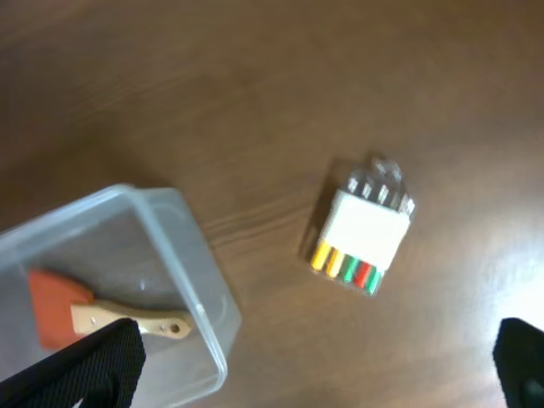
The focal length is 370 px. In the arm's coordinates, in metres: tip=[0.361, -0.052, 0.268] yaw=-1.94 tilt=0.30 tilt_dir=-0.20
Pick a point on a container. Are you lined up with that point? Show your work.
Container: pixel (120, 239)
Spot straight below the gripper: (329, 201)
Gap right in the image ≈ -0.222 m
Gap up in the image ≈ -0.044 m
Image right, in the arm's axes = (cos(yaw), sin(yaw)) = (cos(-1.94), sin(-1.94)) = (-0.361, -0.933)
Image up, in the arm's axes = (-sin(yaw), cos(yaw)) = (0.933, -0.361)
Move = gap right × image right + gap up × image up = -0.222 × (-0.361, -0.933) + (-0.044) × (0.933, -0.361) = (0.039, 0.223) m
Goal = tip + move = (0.361, -0.052) + (0.039, 0.223) = (0.400, 0.171) m
Length of the move = √(0.039² + 0.223²) = 0.226 m
Lined up (within 0.02 m)? 0.226 ≥ 0.02, so no
